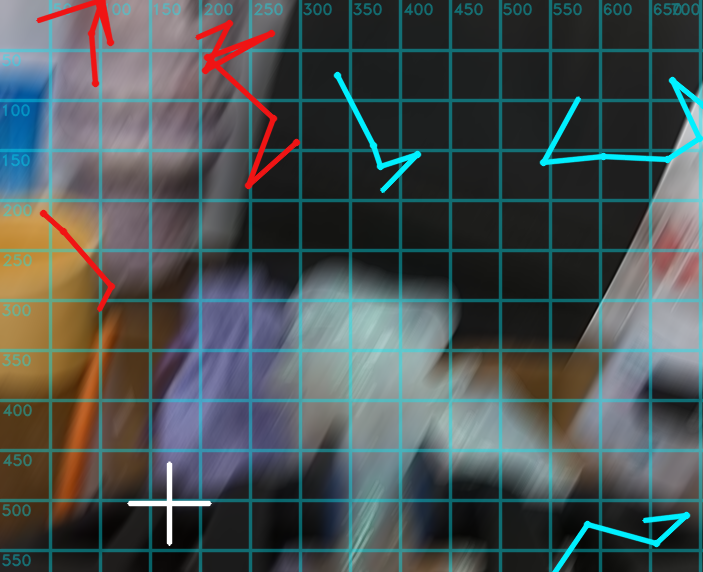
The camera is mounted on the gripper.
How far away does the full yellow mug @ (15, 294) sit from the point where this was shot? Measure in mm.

Estimated at 253 mm.

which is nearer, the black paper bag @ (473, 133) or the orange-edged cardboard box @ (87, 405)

The orange-edged cardboard box.

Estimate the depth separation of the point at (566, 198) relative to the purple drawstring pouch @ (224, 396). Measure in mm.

Just about 102 mm.

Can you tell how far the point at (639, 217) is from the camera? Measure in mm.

About 336 mm from the camera.

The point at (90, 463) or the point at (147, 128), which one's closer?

That's the point at (90, 463).

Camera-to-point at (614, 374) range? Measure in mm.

233 mm.

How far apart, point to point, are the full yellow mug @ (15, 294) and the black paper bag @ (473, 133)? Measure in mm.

Estimated: 273 mm.

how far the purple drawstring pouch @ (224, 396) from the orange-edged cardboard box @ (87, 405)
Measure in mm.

It's about 59 mm.

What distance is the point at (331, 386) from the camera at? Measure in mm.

It's 144 mm away.

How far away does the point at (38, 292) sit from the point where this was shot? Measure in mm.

Its depth is about 260 mm.

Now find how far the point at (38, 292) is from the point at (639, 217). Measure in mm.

I'd say 363 mm.

